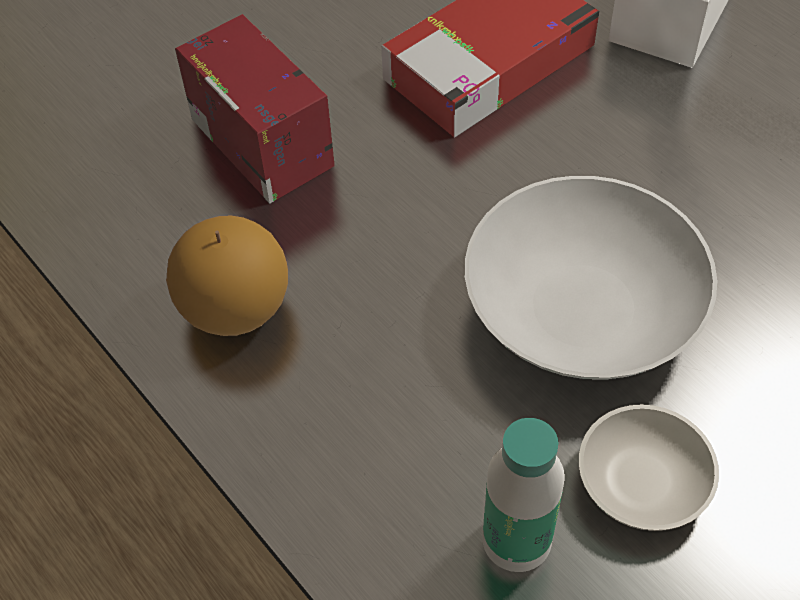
Camera distance of the bowl @ (649, 467)?
roughly 30.1 inches

Check which of the bottle @ (523, 496) and the spot at (259, 73) is farther from the camera.
the spot at (259, 73)

Q: distance between the spot at (259, 73) and the bowl @ (649, 467)?
roughly 15.9 inches

From the spot at (119, 572), how far is the box @ (257, 107)?
roughly 41.9 inches

